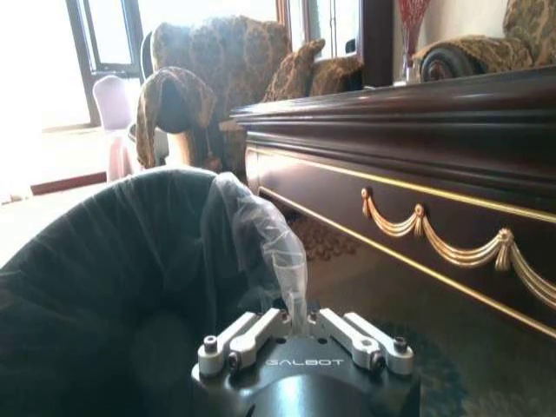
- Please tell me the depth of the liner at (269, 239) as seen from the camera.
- It's 21.8cm away.
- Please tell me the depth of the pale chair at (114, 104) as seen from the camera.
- It's 321.7cm away.
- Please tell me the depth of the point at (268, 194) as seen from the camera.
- It's 89.3cm away.
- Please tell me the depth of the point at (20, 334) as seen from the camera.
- It's 18.2cm away.
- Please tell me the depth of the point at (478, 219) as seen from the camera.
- It's 34.1cm away.
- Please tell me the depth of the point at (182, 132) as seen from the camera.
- It's 129.9cm away.
